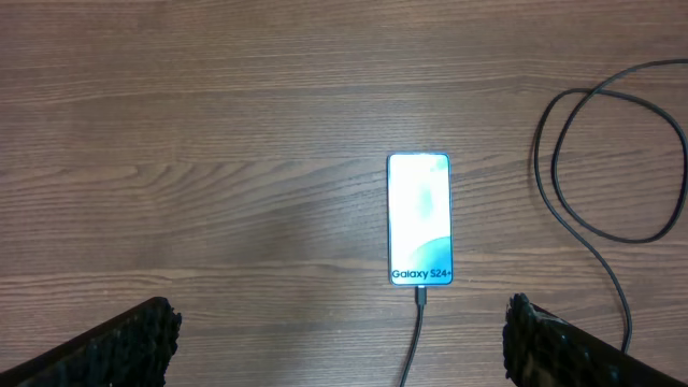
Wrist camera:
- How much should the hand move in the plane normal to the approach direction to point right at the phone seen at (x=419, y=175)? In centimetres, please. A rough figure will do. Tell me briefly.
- Move 9 cm right and 9 cm down.
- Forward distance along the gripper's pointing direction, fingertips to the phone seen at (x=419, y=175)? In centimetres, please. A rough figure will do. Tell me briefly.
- That'd be 32 cm.
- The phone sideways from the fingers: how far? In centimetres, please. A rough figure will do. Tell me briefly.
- Estimate: 9 cm right.
